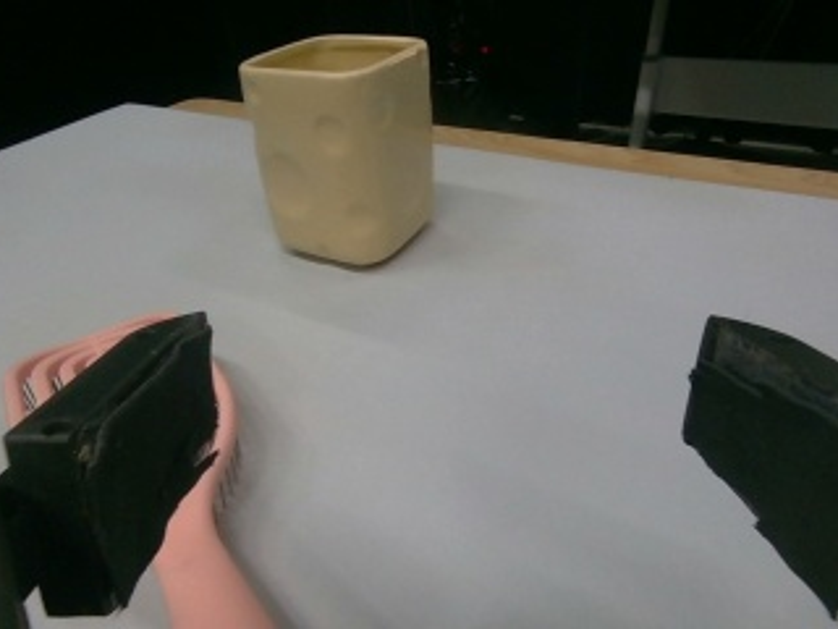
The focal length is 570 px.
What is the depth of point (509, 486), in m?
0.209
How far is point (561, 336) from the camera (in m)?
0.273
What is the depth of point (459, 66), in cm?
180.9
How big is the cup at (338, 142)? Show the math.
Actual size ~ 13.7 cm
Edge pixels: (332, 35), (345, 262)
Size in the image = sqrt((345 - 332)**2 + (262 - 35)**2) = 227 px
